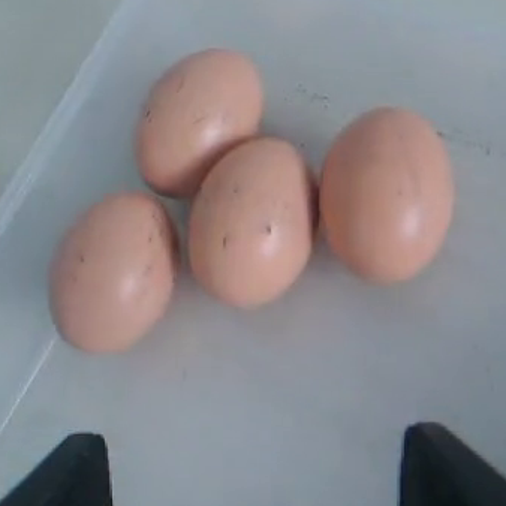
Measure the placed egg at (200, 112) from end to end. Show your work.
Real size ≈ 5.5 cm
Endpoints: (140, 171), (251, 62)
Apparent size = √((251 − 140)² + (171 − 62)²) = 156 px
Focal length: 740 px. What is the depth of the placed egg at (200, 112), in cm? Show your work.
Distance from the camera = focal length × real size / apparent size = 740 × 5.5 / 156 = 26.1 cm
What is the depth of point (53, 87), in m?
0.320
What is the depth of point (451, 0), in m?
0.284
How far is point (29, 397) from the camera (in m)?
0.274
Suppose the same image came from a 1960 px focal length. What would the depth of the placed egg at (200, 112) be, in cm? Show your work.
Distance from the camera = focal length × real size / apparent size = 1960 × 5.5 / 156 = 69.1 cm
